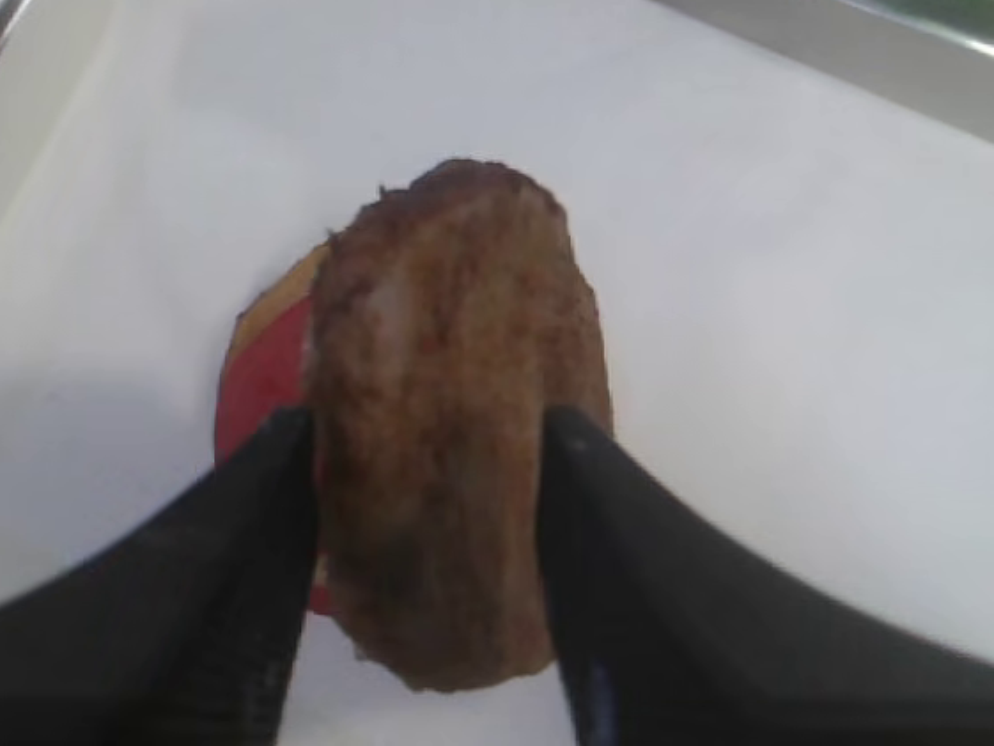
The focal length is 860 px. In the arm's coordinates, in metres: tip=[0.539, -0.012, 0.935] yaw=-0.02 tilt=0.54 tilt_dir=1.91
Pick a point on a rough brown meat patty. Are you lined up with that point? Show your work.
Rough brown meat patty: at (445, 429)
Going straight down, the gripper lands at: (428, 471)
Offset right in the image ≈ 0.003 m
Offset up in the image ≈ 0.006 m
Image right, in the arm's axes = (cos(yaw), sin(yaw)) = (cos(-0.02), sin(-0.02)) = (1.000, -0.020)
Image up, in the arm's axes = (-sin(yaw), cos(yaw)) = (0.020, 1.000)
Move = offset right * image right + offset up * image up = 0.003 * (1.000, -0.020) + 0.006 * (0.020, 1.000) = (0.003, 0.006) m
Target = tip + move = (0.539, -0.012) + (0.003, 0.006) = (0.542, -0.006) m
Distance to move = sqrt(0.003^2 + 0.006^2) = 0.007 m
Lined up (within 0.02 m)? 0.007 < 0.02, so yes
